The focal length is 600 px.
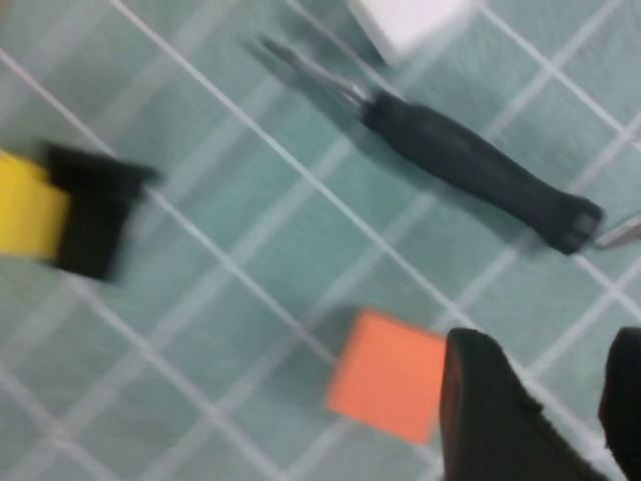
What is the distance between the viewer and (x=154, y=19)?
0.909 feet

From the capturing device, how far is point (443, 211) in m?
0.265

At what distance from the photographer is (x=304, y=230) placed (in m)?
0.268

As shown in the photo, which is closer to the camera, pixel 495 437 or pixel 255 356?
pixel 495 437

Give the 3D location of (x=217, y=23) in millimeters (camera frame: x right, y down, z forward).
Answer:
(-45, -102, 276)

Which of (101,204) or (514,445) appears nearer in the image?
(514,445)

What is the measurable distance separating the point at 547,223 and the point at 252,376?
140mm

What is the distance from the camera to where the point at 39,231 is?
25.4 centimetres

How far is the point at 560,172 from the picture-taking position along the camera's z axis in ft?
0.854

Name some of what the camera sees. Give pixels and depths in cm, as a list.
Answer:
- yellow cube [24, 215]: 24.9 cm
- orange cube [387, 377]: 22.8 cm
- notched black block [95, 211]: 26.0 cm
- black-handled screwdriver [481, 174]: 23.6 cm

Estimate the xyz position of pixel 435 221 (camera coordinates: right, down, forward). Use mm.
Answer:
(52, -12, 263)

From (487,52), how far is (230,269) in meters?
0.149

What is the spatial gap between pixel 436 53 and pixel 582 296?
0.122m

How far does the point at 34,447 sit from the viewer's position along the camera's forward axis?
10.86 inches

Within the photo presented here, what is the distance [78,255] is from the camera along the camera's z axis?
26.3 cm

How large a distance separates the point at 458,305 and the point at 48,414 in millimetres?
190

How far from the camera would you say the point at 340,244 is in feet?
0.874
